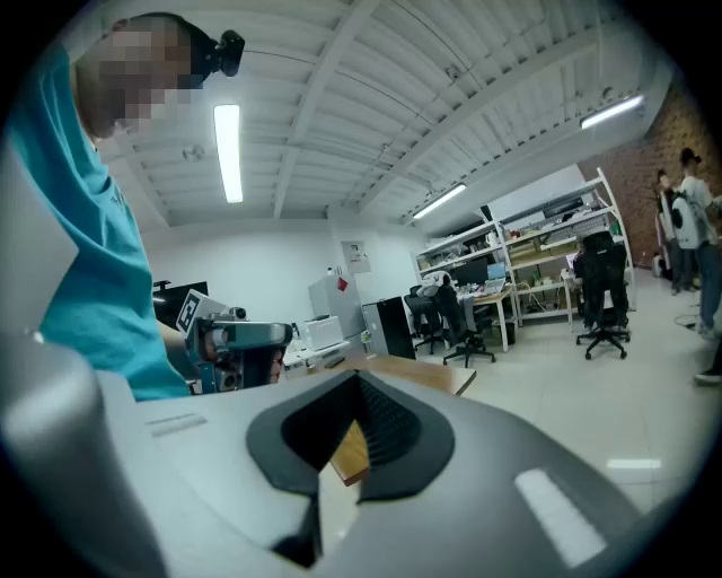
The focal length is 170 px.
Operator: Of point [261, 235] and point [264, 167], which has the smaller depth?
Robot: I'd say point [264, 167].
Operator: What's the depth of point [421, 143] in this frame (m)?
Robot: Approximately 2.24 meters.
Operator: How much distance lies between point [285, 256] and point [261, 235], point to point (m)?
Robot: Looks like 0.67 meters.
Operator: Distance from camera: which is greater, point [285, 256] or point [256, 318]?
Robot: Point [285, 256] is the farther one.
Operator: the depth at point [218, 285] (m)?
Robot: I'd say 2.48 meters.
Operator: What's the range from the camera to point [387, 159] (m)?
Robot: 2.60 meters.
